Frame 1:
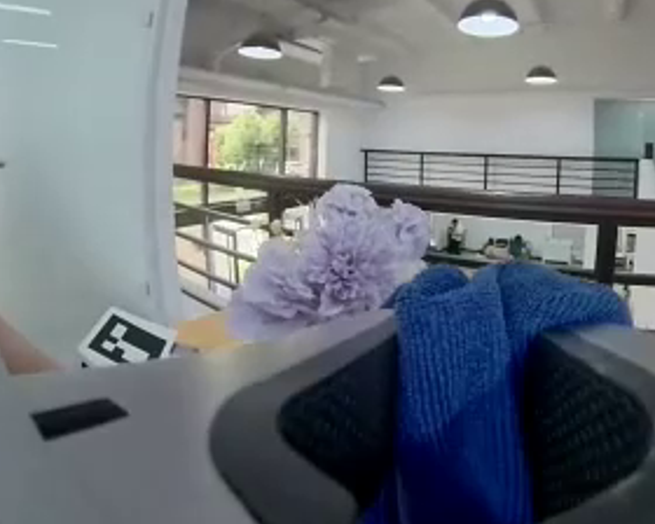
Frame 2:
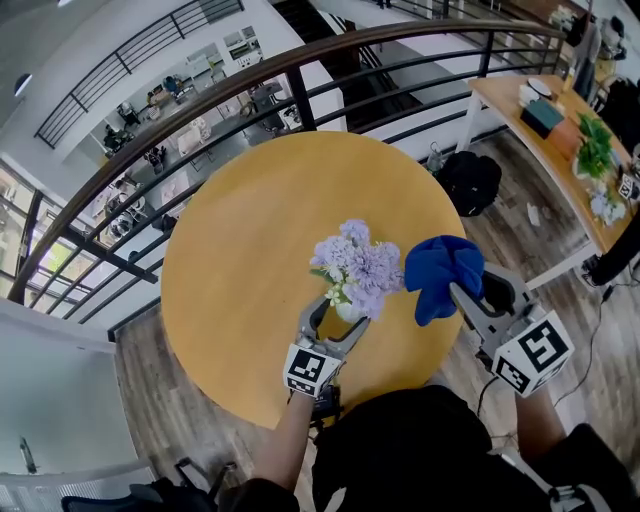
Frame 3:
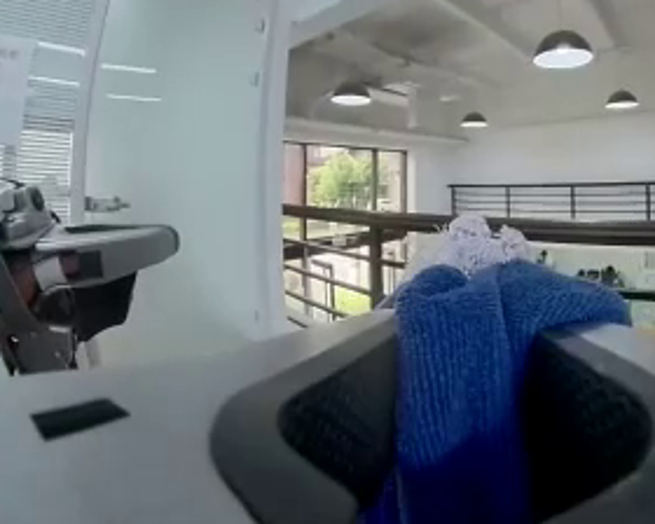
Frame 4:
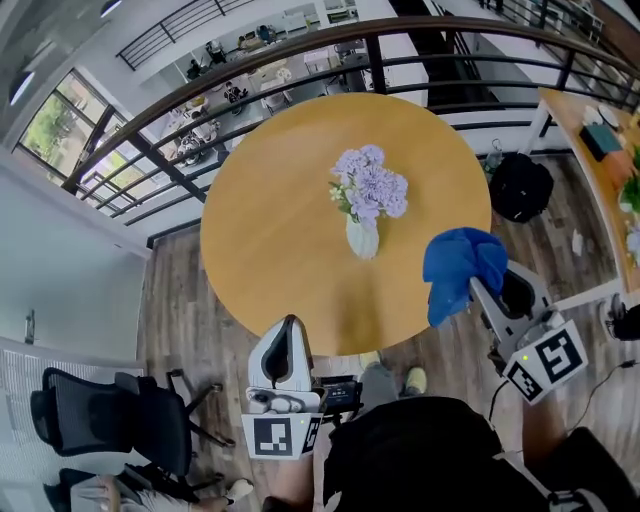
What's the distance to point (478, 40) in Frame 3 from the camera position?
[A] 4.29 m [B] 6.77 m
[A] 4.29 m
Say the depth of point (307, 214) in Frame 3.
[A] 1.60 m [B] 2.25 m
[B] 2.25 m
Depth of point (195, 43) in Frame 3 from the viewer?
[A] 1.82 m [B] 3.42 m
[A] 1.82 m
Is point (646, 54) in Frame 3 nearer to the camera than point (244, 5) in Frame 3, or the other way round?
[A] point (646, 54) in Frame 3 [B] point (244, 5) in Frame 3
[B] point (244, 5) in Frame 3
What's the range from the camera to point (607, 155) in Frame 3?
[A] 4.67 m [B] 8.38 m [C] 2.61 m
[A] 4.67 m
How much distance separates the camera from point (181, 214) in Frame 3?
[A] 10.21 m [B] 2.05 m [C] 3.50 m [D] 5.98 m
[B] 2.05 m
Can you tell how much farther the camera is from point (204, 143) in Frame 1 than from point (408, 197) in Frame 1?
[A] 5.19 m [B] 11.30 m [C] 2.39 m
[A] 5.19 m
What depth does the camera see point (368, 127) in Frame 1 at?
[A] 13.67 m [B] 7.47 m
[B] 7.47 m
